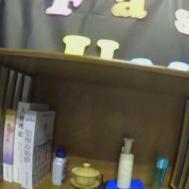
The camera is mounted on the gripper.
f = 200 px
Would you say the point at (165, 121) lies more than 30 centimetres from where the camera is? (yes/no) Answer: yes
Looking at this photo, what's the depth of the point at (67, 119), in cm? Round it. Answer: 68 centimetres
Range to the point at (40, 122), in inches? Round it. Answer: 21 inches
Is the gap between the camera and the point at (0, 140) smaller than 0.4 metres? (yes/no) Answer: no
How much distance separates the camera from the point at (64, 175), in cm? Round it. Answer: 56 centimetres
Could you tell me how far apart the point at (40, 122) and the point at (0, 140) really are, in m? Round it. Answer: 0.13 metres
